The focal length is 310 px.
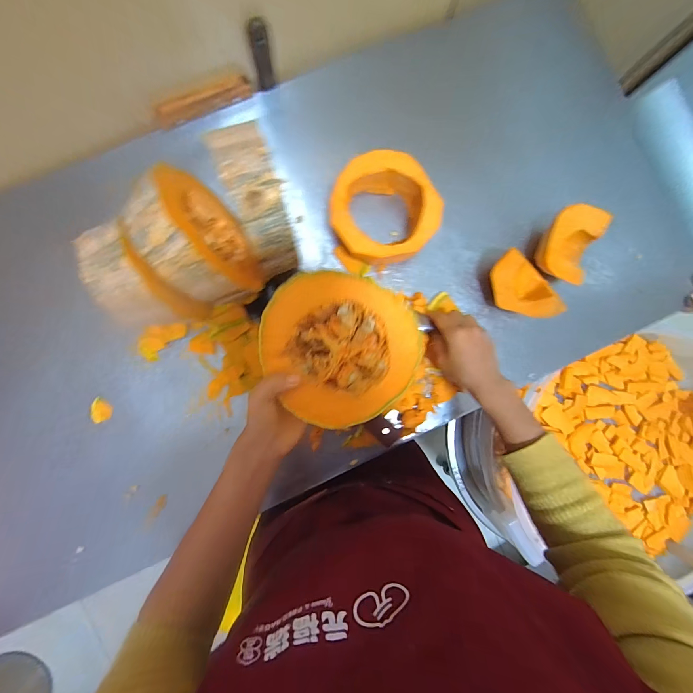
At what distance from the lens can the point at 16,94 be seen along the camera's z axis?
63.3 cm

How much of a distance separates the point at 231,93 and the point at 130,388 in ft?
1.55

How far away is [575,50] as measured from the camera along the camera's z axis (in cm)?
49.3

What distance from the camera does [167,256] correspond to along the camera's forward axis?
331 mm

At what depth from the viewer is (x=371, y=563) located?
0.22 meters

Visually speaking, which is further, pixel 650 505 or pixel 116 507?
pixel 650 505

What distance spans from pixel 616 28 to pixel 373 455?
54.95 inches

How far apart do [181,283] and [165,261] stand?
26 mm

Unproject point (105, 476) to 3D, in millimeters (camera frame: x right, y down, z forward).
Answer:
(-358, 192, 455)

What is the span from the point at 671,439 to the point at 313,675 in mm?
868

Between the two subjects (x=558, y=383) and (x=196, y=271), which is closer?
(x=196, y=271)

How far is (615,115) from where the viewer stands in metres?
0.51

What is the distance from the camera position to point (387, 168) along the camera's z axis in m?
0.44

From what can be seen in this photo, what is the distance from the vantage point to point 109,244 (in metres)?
0.33

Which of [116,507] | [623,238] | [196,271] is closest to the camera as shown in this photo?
[196,271]

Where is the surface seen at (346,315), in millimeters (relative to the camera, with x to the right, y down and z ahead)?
(0, -29, 289)

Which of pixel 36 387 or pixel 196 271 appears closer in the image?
pixel 196 271

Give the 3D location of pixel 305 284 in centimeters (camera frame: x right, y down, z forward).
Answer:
(-3.8, -5.7, 28.6)

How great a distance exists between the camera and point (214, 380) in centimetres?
46.3

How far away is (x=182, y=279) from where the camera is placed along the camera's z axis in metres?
0.34

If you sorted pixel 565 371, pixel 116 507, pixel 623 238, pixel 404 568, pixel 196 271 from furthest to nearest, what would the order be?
1. pixel 565 371
2. pixel 623 238
3. pixel 116 507
4. pixel 196 271
5. pixel 404 568

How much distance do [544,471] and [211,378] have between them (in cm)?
44.9

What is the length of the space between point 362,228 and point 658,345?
2.235ft
